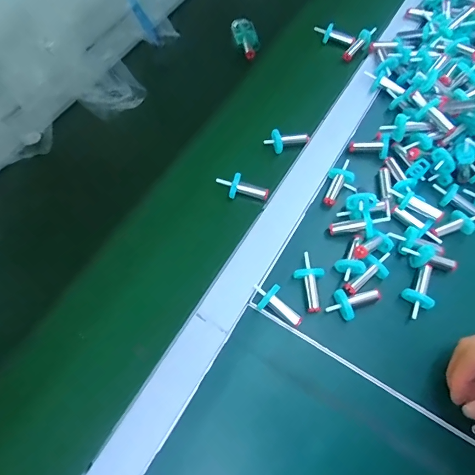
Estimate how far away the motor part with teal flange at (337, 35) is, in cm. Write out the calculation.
Endpoints: (316, 26), (348, 47)
True span: about 5.8 cm
Span in pixels = sqrt((348 - 316)^2 + (47 - 26)^2) = 38 px
Focal length: about 360 px
Depth = focal length * true span / span in pixels = 360 * 5.8 / 38 = 54.9 cm
